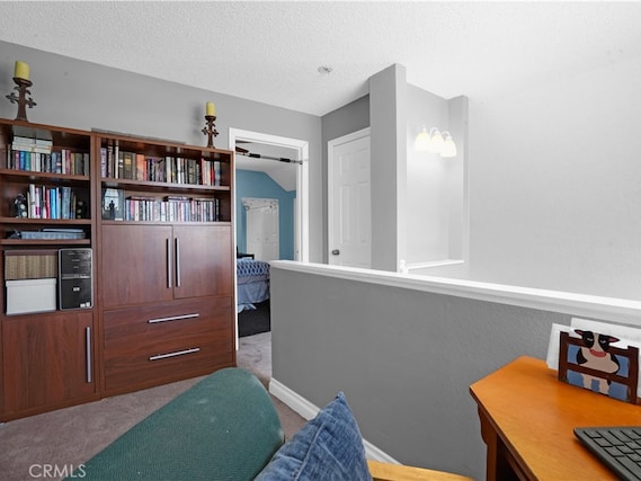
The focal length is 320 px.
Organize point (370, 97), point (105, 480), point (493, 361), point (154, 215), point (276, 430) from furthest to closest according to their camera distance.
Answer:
point (370, 97) → point (154, 215) → point (493, 361) → point (276, 430) → point (105, 480)

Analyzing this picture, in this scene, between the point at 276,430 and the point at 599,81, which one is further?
the point at 599,81

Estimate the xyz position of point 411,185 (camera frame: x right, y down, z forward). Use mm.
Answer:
(898, -548, 3209)

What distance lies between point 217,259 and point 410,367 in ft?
6.15

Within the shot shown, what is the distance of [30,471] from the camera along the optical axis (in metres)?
1.52

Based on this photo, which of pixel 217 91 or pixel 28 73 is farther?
pixel 217 91

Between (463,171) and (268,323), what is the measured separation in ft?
9.49

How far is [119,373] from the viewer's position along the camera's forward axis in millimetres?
2272

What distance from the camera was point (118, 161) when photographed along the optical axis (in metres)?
2.40

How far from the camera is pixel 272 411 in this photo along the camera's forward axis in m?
0.78

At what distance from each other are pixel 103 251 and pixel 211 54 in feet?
5.59

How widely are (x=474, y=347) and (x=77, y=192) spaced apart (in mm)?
2806

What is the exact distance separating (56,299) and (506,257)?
3960 millimetres

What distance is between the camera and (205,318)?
2.65 metres

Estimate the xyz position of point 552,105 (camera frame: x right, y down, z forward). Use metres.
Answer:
(2.22, -1.30, 3.16)

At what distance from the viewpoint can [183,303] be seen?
254 cm

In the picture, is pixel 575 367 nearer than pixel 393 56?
Yes

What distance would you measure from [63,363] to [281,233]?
20.9 ft

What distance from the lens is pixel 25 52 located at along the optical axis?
7.43ft

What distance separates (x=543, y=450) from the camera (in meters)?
0.58

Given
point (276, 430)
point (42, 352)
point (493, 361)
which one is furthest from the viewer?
point (42, 352)

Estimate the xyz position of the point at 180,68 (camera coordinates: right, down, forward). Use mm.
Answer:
(-1182, -1453, 2643)

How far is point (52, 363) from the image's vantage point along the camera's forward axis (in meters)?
2.05
